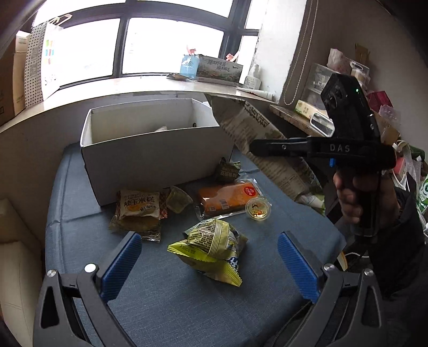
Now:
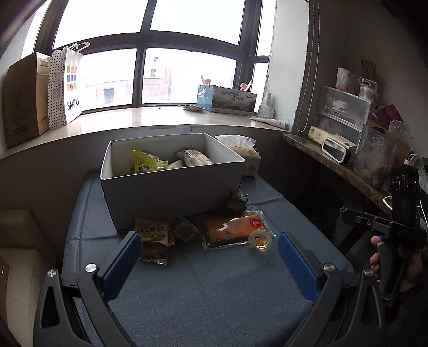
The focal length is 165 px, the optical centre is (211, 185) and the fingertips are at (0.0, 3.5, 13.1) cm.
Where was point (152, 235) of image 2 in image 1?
[141, 208]
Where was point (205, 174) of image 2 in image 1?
[195, 138]
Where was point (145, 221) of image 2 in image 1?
[132, 192]
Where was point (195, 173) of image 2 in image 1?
[185, 137]
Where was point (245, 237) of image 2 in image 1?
[241, 206]
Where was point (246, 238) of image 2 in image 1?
[242, 207]
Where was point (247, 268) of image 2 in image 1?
[246, 239]
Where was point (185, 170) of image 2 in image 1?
[174, 133]
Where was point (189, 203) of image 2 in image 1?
[179, 170]
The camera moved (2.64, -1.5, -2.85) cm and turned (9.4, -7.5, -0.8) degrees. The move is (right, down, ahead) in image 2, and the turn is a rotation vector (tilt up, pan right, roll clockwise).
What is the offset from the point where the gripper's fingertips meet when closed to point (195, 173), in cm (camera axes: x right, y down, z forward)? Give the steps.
In image 1: (185, 137)
Lens distortion: too large to triangulate
Estimated depth ≈ 30.4 cm
Right of the camera ≈ -2.8 cm
Down from the camera ≈ -2.1 cm
From the fingertips = (right, down, depth) - fingertips = (-2.8, -2.1, 30.4) - (0.0, 3.5, 13.1) = (-2.8, -5.6, 17.3) cm
Would closing now pinch that exact spot? no
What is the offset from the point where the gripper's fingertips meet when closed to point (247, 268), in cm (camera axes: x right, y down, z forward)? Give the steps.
In image 1: (246, 239)
Lens distortion: too large to triangulate
Estimated depth ≈ 26.2 cm
Right of the camera ≈ 6.5 cm
Down from the camera ≈ 14.8 cm
From the fingertips = (right, down, depth) - fingertips = (6.5, 14.8, 26.2) - (0.0, 3.5, 13.1) = (6.5, 11.3, 13.1) cm
Would closing now pinch that exact spot? no
